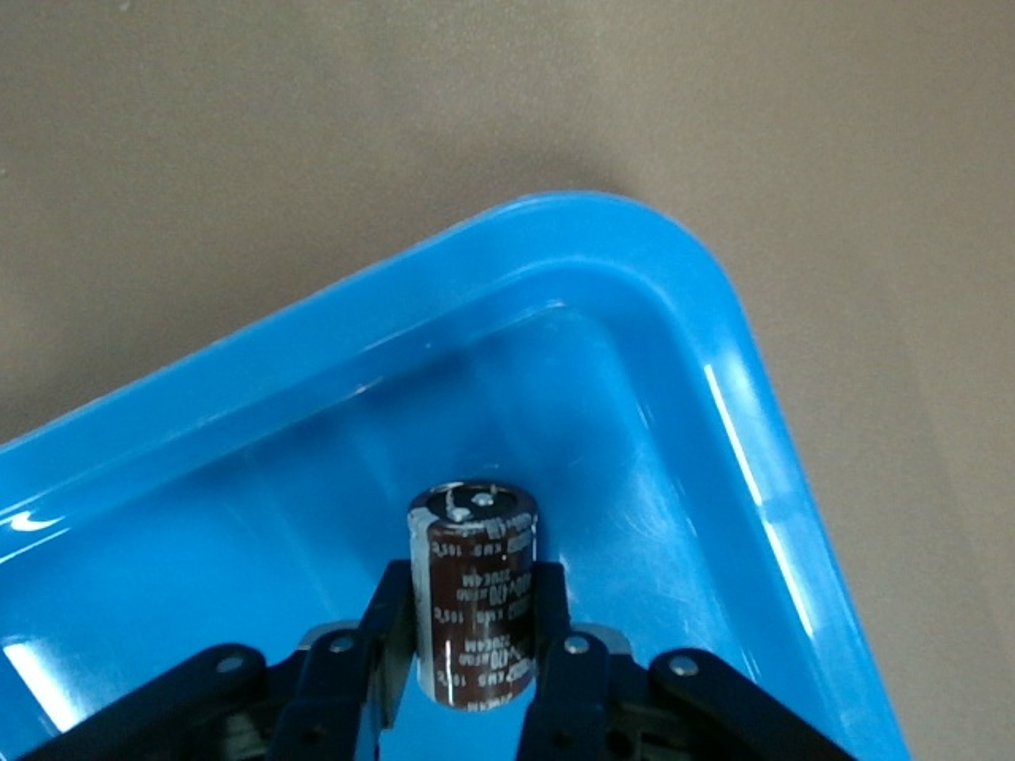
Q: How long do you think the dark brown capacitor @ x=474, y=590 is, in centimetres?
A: 5.2 centimetres
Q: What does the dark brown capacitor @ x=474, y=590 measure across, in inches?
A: 1.1 inches
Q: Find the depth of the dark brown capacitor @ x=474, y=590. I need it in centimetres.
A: 13.5 centimetres
